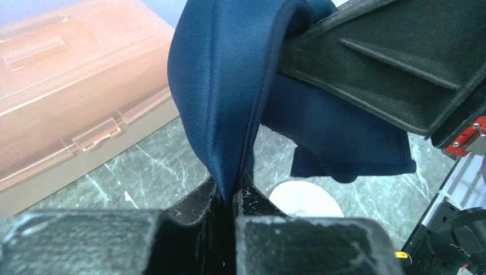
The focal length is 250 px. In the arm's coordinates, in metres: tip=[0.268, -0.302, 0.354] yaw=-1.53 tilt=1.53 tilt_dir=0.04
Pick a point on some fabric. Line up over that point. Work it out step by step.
Fabric: at (231, 31)
Spot straight below the gripper: (232, 168)
Offset right in the picture ≈ -0.005 m
Offset up in the picture ≈ 0.020 m
Picture right, in the arm's axes = (cos(yaw), sin(yaw)) = (cos(-1.53), sin(-1.53)) = (0.041, -0.999)
Picture up, in the arm's axes = (-sin(yaw), cos(yaw)) = (0.999, 0.041)
Move = offset right × picture right + offset up × picture up = -0.005 × (0.041, -0.999) + 0.020 × (0.999, 0.041) = (0.020, 0.006) m
Target = tip + move = (0.268, -0.302) + (0.020, 0.006) = (0.288, -0.296) m
Length of the move = √(0.020² + 0.006²) = 0.021 m
Already lined up (within 0.02 m)? 0.021 ≥ 0.02, so no
